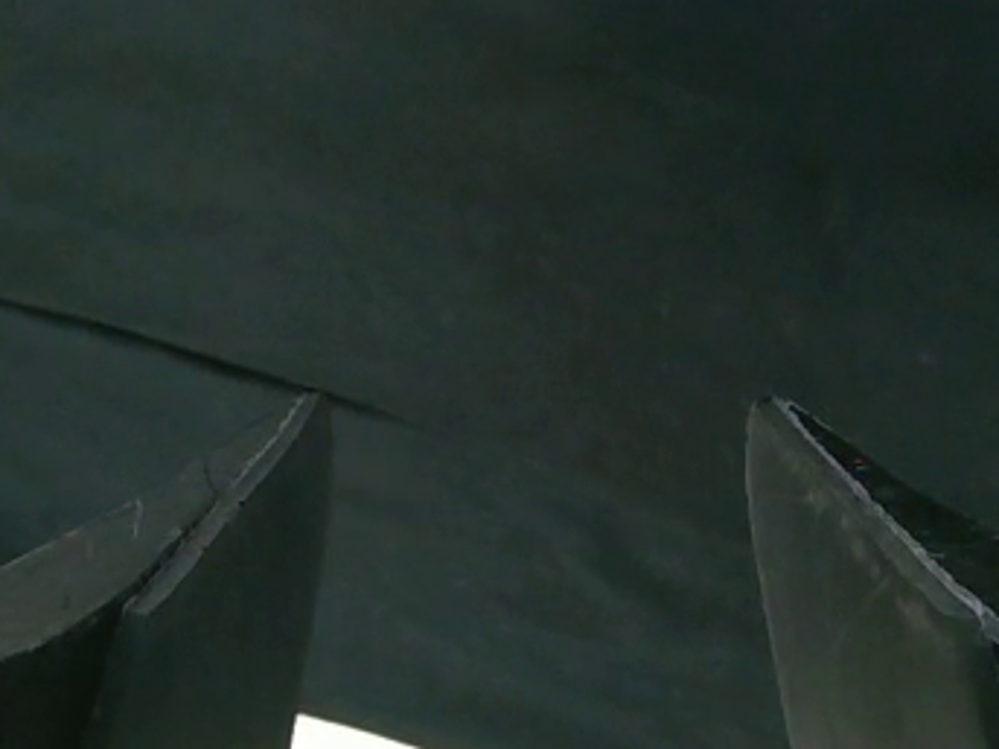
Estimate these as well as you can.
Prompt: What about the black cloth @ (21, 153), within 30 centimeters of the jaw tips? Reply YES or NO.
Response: YES

